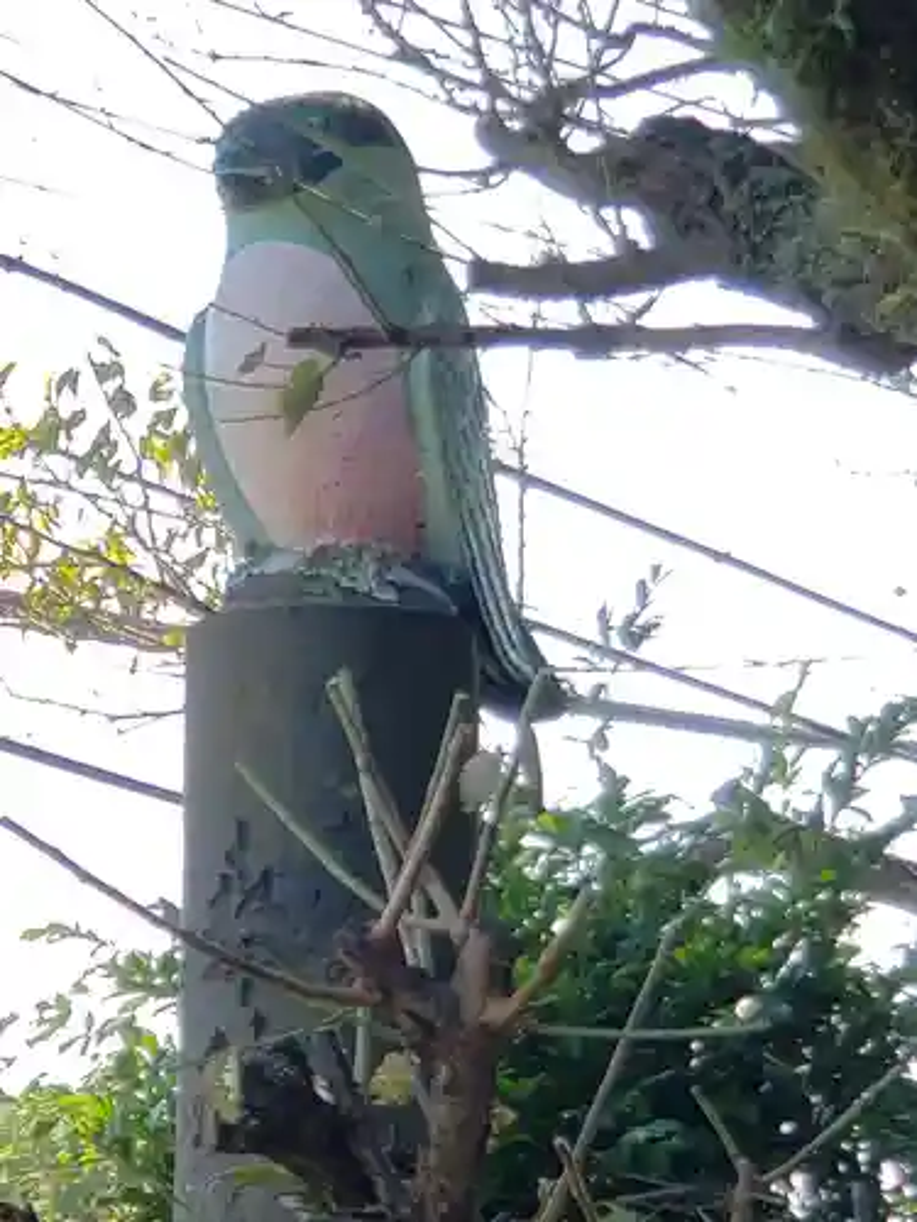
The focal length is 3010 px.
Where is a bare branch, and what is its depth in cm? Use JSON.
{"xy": [580, 338], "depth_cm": 212.8}
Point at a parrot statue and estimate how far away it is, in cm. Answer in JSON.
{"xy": [365, 402], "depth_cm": 278.1}
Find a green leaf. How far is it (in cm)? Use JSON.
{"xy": [304, 392], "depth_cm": 218.4}
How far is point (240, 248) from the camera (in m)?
2.853
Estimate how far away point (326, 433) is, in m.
2.785
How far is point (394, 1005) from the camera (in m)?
1.884
